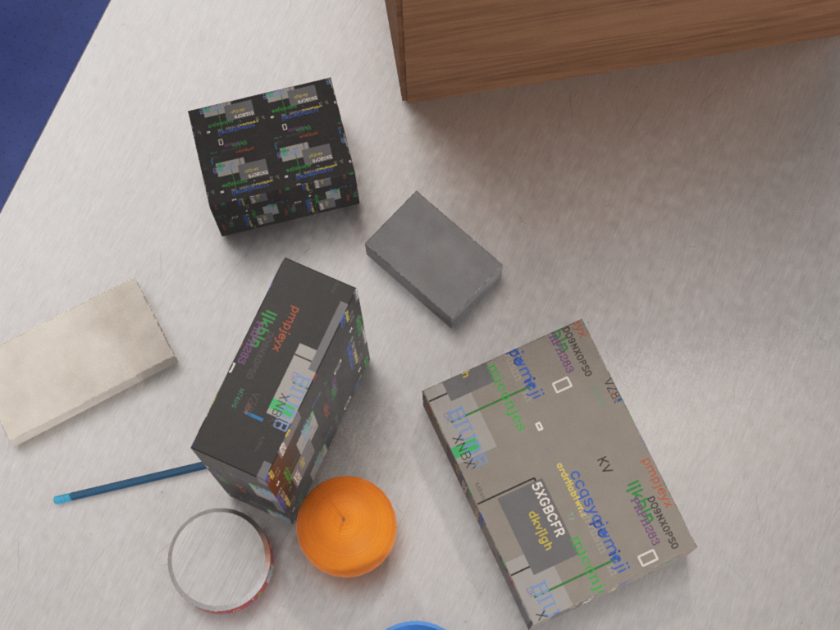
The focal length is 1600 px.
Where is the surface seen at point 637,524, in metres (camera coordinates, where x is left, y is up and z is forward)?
(-0.177, -0.170, 1.298)

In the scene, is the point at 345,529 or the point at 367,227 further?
the point at 367,227

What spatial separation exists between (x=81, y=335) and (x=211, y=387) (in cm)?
12.0

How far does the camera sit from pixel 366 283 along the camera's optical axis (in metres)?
1.417

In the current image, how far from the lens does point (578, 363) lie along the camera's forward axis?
1335 millimetres

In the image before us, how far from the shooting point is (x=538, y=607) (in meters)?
1.282

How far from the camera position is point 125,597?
1346 mm

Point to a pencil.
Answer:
[129, 482]

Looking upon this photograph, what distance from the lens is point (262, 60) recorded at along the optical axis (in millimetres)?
1476

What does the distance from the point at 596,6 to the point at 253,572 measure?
54.7 centimetres

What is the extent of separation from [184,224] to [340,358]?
0.266 meters

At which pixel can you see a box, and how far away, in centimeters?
(557,473), 131.0 centimeters

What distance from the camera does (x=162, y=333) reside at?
54.51 inches

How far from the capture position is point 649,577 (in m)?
1.345

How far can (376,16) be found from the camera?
4.875 feet

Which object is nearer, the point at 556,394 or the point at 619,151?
the point at 556,394

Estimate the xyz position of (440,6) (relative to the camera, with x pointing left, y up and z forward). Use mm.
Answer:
(-17, 247, 1285)

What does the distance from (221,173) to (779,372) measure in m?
0.511
